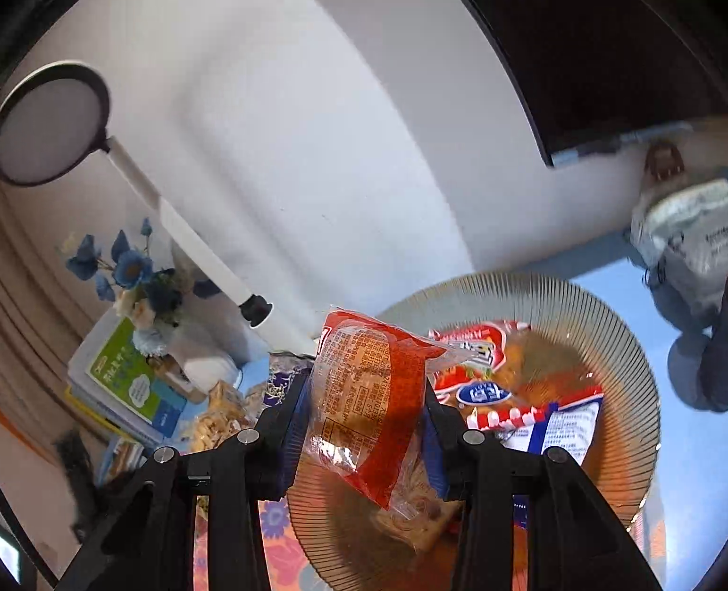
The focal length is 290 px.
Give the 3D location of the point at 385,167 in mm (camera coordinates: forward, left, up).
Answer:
(273, -22, 130)

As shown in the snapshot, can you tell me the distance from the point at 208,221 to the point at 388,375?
34.6 cm

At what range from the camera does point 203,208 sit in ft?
1.067

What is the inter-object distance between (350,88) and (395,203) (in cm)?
13.1

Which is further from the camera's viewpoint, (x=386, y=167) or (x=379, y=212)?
(x=379, y=212)

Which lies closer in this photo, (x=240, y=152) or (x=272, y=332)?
(x=240, y=152)

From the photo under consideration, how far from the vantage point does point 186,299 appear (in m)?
0.405

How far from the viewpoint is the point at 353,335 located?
11.0 centimetres

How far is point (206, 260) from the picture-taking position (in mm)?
294

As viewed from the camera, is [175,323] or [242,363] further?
[242,363]

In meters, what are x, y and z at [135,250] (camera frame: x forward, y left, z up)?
(0.299, 0.309, 0.065)

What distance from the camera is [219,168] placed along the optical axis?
0.287 metres

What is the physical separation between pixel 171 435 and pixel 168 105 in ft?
2.131

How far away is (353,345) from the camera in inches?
4.21

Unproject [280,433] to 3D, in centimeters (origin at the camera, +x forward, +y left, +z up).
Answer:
(7.5, 2.5, -4.0)

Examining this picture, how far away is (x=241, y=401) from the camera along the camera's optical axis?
17.03 inches

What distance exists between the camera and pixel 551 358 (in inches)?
7.69

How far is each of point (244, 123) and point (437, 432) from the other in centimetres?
32.2

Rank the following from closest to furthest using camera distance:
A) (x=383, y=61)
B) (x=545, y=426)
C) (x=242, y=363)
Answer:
(x=545, y=426) → (x=383, y=61) → (x=242, y=363)

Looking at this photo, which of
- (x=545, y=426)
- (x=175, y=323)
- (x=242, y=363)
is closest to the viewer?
(x=545, y=426)

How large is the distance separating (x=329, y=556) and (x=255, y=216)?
359mm

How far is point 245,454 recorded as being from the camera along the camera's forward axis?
2.50 inches

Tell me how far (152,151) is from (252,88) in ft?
0.555
